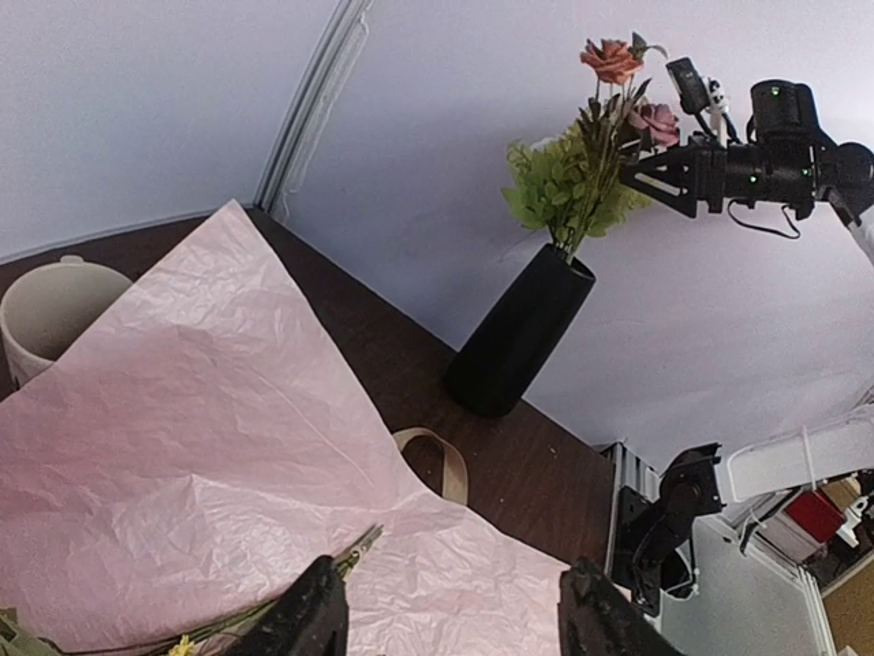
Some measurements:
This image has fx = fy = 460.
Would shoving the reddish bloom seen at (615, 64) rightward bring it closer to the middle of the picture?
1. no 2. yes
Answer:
1
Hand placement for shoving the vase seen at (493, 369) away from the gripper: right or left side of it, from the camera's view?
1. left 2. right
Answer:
1
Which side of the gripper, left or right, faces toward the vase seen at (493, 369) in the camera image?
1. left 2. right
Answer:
2
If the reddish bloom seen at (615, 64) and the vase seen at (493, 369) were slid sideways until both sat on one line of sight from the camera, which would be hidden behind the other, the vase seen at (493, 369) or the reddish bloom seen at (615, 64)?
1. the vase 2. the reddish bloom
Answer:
1
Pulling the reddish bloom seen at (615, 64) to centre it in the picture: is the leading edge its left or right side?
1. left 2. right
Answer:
1
